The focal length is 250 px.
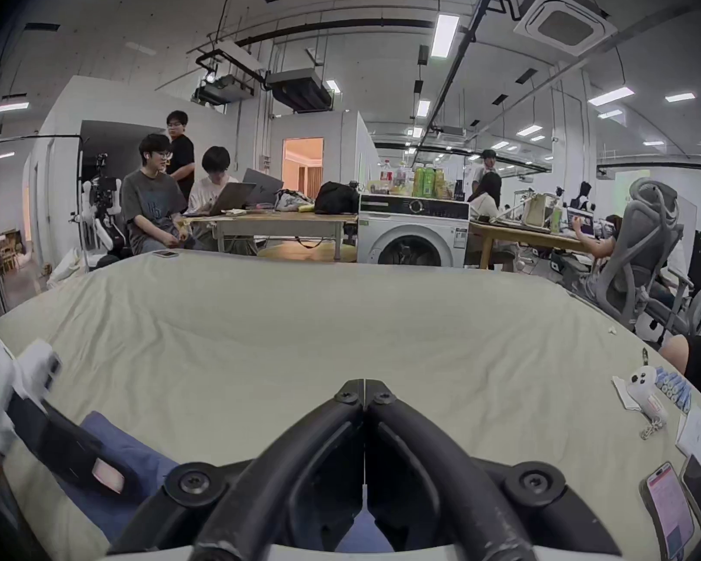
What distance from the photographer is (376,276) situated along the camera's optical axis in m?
0.82

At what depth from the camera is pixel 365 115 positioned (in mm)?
6721

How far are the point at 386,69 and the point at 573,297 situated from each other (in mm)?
7800

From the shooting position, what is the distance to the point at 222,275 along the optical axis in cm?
74.5

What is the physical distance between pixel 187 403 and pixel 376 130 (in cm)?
839.9

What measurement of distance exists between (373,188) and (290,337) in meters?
1.13

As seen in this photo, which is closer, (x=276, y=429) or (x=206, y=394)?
(x=276, y=429)

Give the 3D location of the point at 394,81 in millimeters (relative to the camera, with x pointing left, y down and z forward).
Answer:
(-1241, -6004, 5750)

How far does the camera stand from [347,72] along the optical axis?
5452 millimetres

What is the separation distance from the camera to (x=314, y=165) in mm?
5993

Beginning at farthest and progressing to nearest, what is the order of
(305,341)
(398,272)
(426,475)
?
(398,272) > (305,341) > (426,475)

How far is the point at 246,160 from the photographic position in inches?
206.56

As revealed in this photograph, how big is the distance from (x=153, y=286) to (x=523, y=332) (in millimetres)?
1001

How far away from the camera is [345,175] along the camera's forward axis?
5800 millimetres

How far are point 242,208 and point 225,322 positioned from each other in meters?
1.08

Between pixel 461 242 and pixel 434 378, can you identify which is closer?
pixel 434 378

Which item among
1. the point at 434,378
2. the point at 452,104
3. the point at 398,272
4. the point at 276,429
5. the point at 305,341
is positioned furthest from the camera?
the point at 452,104

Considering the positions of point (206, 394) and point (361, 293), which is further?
point (361, 293)

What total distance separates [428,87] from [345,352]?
8.35 metres

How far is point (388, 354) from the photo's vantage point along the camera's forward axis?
1.300 feet

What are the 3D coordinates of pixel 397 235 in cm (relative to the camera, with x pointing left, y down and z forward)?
(-24.0, -23.4, 123.9)

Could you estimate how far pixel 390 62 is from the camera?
506.1 centimetres

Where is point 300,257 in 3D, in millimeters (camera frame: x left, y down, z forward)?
(328, -151, 1580)
